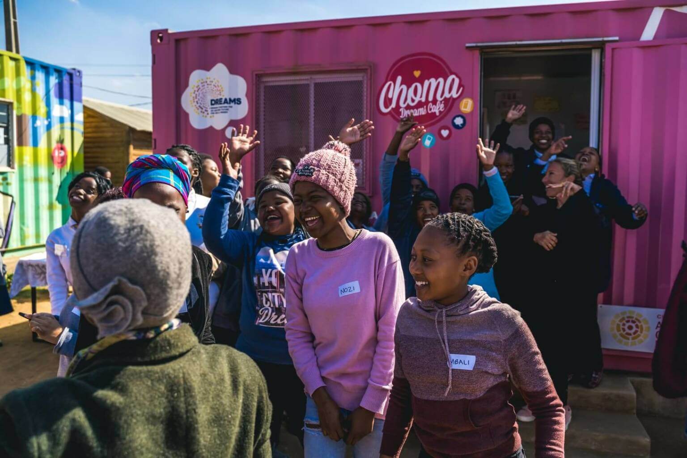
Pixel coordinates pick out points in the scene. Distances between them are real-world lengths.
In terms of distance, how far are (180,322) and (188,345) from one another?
6 cm

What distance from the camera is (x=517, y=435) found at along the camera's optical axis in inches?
75.8

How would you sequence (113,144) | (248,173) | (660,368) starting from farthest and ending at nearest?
(113,144) > (248,173) > (660,368)

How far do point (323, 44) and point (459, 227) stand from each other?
12.5 ft

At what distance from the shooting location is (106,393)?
1049mm

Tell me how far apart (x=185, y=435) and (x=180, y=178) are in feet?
4.57

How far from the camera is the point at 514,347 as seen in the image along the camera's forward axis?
1.87 meters

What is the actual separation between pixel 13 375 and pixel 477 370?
5.25m

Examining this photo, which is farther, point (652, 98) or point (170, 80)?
point (170, 80)

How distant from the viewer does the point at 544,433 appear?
182cm

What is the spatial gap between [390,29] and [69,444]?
4831 millimetres

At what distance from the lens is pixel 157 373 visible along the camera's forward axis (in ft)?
3.71

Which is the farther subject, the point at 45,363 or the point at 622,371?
the point at 45,363

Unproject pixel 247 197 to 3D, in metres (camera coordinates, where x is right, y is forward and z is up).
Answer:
(-0.98, 5.63, 0.33)

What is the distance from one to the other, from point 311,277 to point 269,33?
3856 mm

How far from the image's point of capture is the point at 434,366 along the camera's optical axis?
1913mm

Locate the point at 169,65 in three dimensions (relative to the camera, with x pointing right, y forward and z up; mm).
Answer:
(-1802, 5723, 1691)

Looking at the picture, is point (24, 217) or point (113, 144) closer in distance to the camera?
point (24, 217)

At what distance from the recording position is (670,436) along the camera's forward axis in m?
4.27

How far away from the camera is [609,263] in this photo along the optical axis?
430cm

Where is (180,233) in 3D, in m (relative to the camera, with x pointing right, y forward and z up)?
(-0.35, 1.17, -0.01)

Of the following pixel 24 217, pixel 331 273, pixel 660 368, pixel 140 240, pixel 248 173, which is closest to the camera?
pixel 140 240

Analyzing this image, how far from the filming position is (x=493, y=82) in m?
8.91
